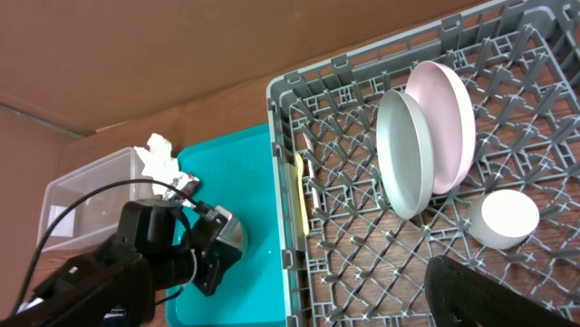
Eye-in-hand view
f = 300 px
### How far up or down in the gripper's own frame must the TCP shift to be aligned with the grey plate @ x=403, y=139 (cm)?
8.0 down

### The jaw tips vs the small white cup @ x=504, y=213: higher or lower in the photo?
lower

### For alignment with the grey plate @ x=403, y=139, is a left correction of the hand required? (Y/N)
N

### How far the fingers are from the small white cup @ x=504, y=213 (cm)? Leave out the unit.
37.0

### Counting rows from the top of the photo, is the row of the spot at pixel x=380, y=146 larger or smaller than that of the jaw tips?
smaller

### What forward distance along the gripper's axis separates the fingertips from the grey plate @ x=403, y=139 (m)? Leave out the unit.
0.341

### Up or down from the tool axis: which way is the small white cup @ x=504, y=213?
down

